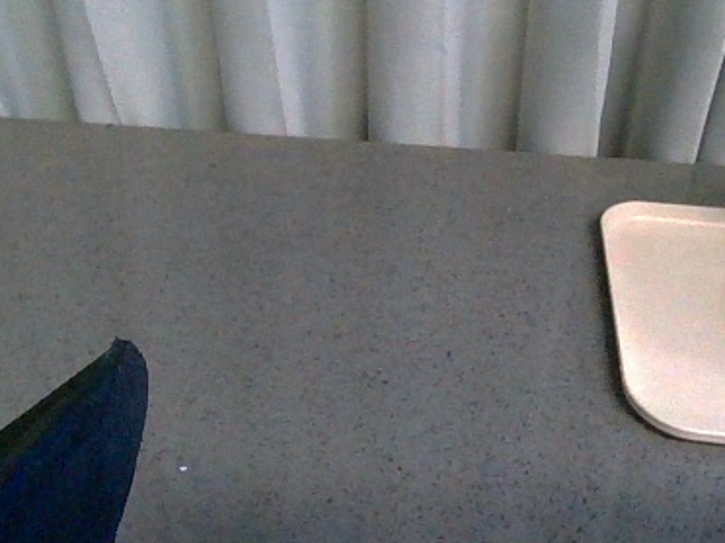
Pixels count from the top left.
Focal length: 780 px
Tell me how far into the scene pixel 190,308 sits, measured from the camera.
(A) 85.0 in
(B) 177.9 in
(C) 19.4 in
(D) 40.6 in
(C) 19.4 in
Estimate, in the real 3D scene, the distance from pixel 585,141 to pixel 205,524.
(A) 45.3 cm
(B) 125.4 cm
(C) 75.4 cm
(A) 45.3 cm
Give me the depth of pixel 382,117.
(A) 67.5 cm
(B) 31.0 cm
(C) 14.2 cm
(A) 67.5 cm
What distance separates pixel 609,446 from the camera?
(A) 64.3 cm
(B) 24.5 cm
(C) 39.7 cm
(C) 39.7 cm
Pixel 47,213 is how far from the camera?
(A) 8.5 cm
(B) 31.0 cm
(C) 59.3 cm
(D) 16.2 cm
(C) 59.3 cm
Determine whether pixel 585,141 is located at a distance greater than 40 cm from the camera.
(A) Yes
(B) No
(A) Yes
